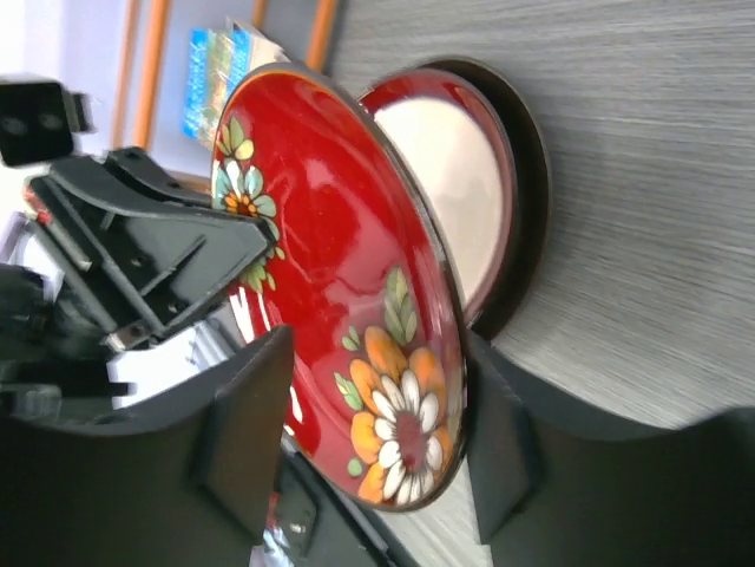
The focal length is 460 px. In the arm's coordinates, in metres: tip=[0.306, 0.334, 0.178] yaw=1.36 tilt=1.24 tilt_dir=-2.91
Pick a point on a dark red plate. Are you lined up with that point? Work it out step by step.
Dark red plate: pixel (358, 277)
Spot straight below the gripper: (381, 338)
Gap right in the picture ≈ -0.007 m
Gap up in the picture ≈ 0.021 m
Picture right, in the arm's axes = (cos(yaw), sin(yaw)) = (cos(1.36), sin(1.36)) = (0.209, 0.978)
Picture up, in the arm's axes = (-sin(yaw), cos(yaw)) = (-0.978, 0.209)
Move = gap right · picture right + gap up · picture up = -0.007 · (0.209, 0.978) + 0.021 · (-0.978, 0.209) = (-0.022, -0.002) m
Target = tip + move = (0.306, 0.334) + (-0.022, -0.002) = (0.284, 0.332) m
Length of the move = √((-0.022)² + (-0.002)²) = 0.022 m
Lined up (within 0.02 m)? 0.022 ≥ 0.02, so no
